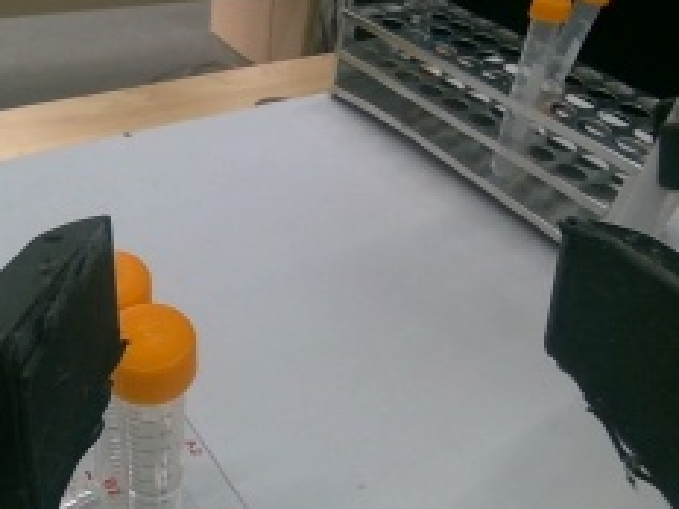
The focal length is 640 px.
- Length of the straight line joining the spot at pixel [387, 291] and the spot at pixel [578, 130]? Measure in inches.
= 5.6
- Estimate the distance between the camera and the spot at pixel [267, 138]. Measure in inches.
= 17.7
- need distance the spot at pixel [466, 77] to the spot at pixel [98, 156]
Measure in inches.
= 9.5
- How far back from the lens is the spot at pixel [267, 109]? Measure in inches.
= 19.1
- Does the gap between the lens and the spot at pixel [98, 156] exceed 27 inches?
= No.
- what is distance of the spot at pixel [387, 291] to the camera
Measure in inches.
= 13.7
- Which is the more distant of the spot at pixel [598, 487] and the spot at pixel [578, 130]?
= spot at pixel [578, 130]
